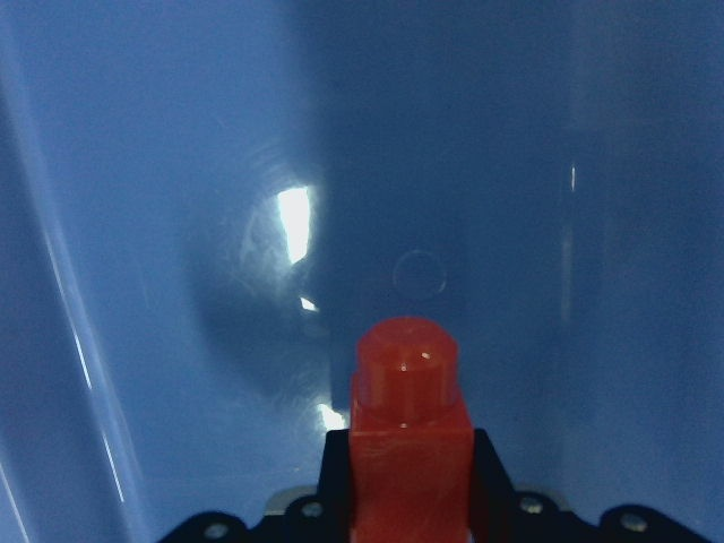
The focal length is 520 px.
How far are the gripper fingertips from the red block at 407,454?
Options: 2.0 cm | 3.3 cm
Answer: 3.3 cm
